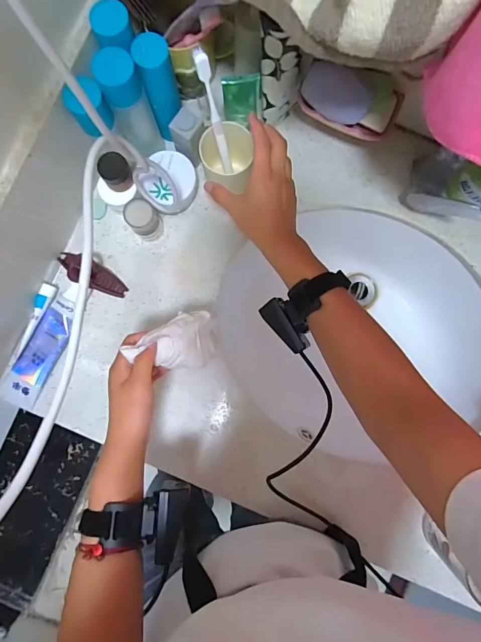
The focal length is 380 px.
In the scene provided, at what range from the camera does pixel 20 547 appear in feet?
4.243

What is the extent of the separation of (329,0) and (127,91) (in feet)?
0.771

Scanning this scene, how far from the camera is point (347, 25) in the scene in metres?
0.264

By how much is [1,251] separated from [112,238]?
139 millimetres

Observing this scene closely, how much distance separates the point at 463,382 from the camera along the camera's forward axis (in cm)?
62.8

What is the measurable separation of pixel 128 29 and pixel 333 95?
241mm

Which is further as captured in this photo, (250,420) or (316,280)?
(250,420)

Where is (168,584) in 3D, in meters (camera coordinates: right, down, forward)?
(-0.089, 0.324, 0.466)

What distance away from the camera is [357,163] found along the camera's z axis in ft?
1.812

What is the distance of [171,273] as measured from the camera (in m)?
0.537

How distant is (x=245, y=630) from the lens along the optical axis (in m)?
0.243

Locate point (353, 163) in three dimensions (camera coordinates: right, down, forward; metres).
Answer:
(0.163, -0.229, 0.550)

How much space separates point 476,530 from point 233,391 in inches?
13.44

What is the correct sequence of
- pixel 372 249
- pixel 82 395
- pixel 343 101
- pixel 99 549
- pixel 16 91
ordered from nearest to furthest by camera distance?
1. pixel 99 549
2. pixel 16 91
3. pixel 343 101
4. pixel 82 395
5. pixel 372 249

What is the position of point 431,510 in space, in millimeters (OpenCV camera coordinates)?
(138, 137, 275)

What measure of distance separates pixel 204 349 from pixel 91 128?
0.935 ft

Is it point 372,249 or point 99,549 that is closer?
point 99,549

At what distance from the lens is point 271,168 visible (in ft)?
1.407

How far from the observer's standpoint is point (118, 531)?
339 mm

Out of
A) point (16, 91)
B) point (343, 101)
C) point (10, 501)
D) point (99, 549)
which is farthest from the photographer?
point (10, 501)

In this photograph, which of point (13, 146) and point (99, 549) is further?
point (13, 146)

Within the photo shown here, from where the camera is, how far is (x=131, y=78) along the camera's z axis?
0.404 m

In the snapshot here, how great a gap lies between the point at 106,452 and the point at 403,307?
552 mm
